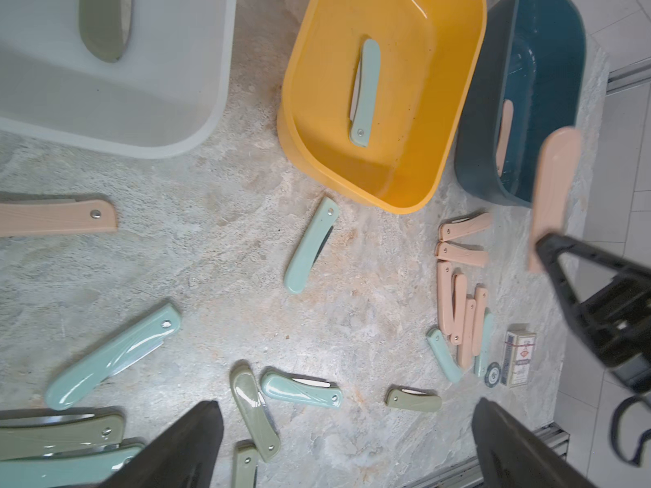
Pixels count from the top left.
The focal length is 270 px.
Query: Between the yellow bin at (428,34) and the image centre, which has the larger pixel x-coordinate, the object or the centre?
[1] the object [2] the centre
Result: [1]
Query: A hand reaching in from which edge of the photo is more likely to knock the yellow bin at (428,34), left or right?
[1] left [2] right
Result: [2]
